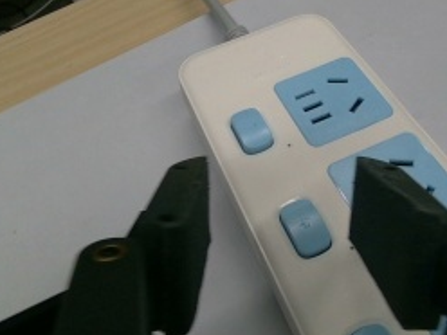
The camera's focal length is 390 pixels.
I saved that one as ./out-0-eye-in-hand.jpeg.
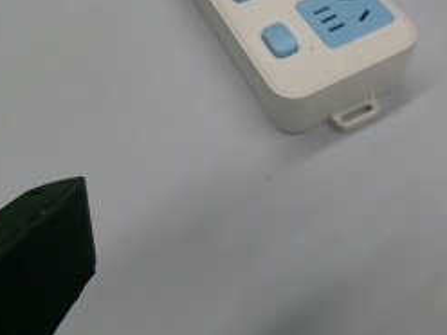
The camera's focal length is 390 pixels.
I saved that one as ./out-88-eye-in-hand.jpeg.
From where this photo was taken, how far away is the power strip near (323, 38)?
About 17.2 cm

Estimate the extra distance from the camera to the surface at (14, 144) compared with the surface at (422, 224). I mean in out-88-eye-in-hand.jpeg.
About 6.2 cm

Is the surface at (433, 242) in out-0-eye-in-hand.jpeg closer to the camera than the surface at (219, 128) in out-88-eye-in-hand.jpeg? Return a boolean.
True

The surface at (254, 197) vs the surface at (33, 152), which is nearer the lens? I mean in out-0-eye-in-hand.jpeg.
The surface at (254, 197)

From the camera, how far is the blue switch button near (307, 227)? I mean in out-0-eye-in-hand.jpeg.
About 12.0 cm

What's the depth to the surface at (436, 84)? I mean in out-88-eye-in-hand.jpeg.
About 18.4 cm

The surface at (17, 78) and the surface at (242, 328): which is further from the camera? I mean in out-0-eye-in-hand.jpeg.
The surface at (17, 78)

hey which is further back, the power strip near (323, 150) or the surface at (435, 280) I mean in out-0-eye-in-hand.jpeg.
The power strip near (323, 150)

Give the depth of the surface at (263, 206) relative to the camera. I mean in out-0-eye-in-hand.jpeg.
About 12.9 cm

